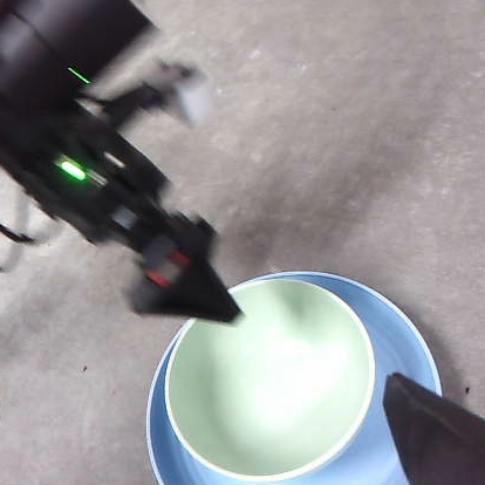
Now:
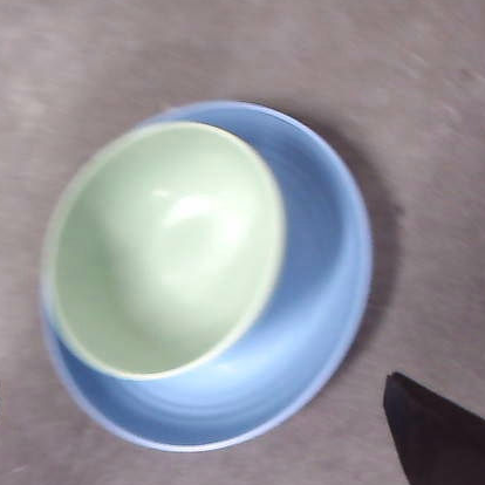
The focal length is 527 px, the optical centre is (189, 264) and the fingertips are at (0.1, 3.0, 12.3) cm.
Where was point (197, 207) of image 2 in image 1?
[294, 352]
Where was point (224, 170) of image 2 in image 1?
[328, 326]
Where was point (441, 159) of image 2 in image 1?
out of view
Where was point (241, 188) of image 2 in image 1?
[339, 344]
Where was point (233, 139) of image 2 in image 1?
[337, 300]
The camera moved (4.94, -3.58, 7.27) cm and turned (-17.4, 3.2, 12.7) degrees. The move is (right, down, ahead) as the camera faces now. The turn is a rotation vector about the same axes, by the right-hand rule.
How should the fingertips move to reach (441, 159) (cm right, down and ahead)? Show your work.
In image 1: out of view, so can't triangulate
Estimated depth ≈ 28.0 cm
Right of the camera ≈ 13.2 cm
Down from the camera ≈ -5.5 cm
From the fingertips = (right, down, depth) - fingertips = (13.2, -5.5, 28.0) - (0.1, 3.0, 12.3) = (13.1, -8.5, 15.7) cm
If I closed now, would that point be between the fingertips? no
